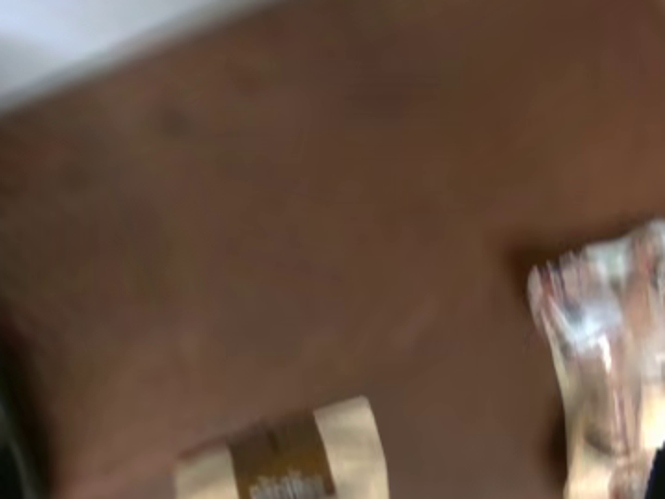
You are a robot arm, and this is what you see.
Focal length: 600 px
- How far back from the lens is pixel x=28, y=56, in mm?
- The camera is 514mm from pixel x=28, y=56.
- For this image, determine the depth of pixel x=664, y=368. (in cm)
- The depth is 46.8cm.
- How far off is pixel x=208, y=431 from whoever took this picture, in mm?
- The depth is 470mm.
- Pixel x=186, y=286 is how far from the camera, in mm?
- Roughly 501mm.
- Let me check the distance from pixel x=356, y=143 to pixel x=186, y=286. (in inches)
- About 7.5in, straight-line.
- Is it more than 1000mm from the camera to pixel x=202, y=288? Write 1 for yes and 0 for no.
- 0
